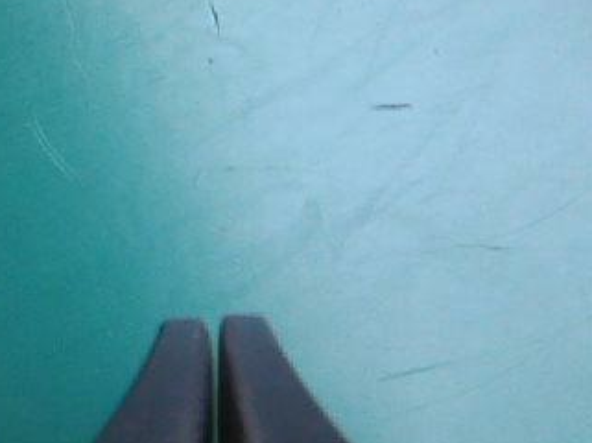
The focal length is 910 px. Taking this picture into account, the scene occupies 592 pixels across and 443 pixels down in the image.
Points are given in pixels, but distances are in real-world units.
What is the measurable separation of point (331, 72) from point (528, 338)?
75 mm

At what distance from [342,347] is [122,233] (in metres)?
0.057

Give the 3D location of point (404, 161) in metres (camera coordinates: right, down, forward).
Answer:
(0.025, -0.014, 0.216)

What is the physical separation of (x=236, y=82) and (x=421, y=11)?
0.158 ft

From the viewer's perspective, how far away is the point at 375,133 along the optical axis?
0.713 feet

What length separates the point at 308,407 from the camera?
94 mm

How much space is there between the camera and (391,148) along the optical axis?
0.217m

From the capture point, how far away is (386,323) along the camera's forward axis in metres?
0.209

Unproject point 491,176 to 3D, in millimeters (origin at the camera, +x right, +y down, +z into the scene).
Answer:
(45, -11, 216)

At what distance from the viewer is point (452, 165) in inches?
8.51

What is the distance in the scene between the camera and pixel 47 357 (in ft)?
0.678

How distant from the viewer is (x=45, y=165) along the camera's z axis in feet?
0.708

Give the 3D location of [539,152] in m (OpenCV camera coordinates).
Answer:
(0.056, -0.016, 0.217)

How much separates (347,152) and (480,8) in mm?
48

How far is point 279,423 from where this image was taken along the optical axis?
0.090 meters

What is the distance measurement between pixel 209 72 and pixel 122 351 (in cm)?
7.0

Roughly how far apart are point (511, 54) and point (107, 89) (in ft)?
0.319

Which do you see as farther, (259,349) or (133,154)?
(133,154)

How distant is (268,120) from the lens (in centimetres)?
21.8

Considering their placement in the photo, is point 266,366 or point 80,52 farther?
point 80,52
